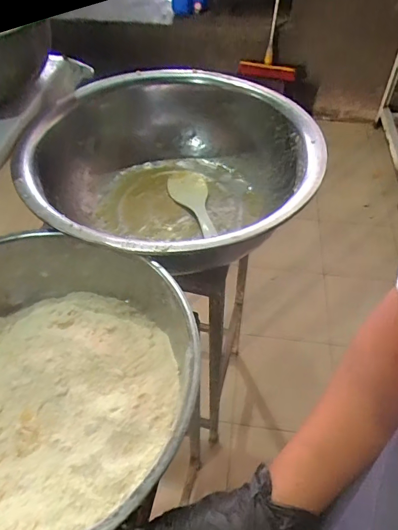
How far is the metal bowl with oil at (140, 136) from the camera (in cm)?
56.7
